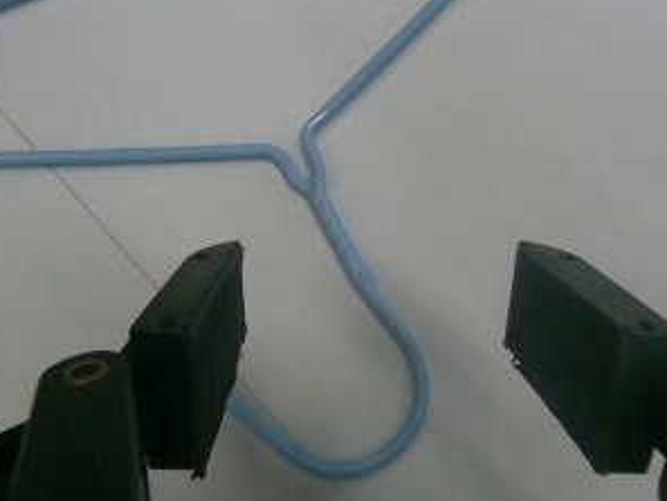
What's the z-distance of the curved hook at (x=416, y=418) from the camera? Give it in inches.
~5.3 in

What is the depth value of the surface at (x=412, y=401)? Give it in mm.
~138 mm

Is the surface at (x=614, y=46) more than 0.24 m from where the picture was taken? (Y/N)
N

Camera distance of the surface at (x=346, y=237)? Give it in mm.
~150 mm

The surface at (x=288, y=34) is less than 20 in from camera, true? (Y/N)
Y

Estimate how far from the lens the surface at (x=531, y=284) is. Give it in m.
~0.092 m

